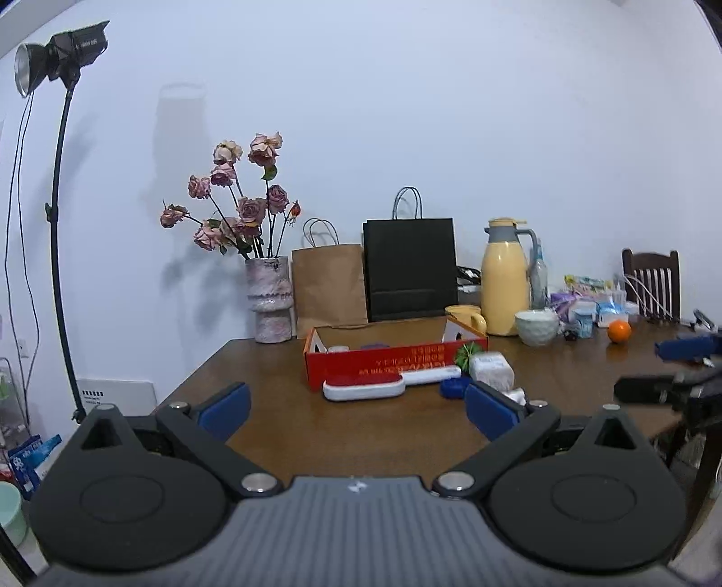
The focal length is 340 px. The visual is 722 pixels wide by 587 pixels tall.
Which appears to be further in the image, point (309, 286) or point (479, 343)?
point (309, 286)

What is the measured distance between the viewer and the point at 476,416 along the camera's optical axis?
0.122 m

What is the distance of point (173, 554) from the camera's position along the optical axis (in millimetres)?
35

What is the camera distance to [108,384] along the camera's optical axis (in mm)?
995

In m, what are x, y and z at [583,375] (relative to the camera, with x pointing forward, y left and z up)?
(0.509, -0.411, -0.136)

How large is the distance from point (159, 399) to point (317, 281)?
73.3 centimetres

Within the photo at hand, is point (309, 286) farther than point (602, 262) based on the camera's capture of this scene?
No

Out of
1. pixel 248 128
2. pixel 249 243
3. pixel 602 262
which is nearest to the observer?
pixel 249 243

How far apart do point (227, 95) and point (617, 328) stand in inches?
52.63

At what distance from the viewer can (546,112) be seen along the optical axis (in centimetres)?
100.2

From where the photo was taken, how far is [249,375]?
0.652 metres

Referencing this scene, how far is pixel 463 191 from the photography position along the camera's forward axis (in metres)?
1.015

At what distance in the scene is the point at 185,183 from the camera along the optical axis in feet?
3.105

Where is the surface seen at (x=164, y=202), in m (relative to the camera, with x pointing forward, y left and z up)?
(0.948, 0.643, 0.326)

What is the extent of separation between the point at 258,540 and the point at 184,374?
3.805 feet

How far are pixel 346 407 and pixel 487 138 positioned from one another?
98.8cm

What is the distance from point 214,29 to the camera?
34.28 inches

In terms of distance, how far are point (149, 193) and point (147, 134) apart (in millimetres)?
226

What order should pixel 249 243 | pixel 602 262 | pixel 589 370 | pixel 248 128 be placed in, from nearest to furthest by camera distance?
pixel 589 370 → pixel 249 243 → pixel 248 128 → pixel 602 262

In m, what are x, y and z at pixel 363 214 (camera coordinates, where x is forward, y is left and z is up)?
(1.003, -0.014, 0.263)

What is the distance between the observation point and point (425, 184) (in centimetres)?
100.5

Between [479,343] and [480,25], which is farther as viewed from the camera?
[480,25]

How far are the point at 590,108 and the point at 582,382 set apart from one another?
1253mm
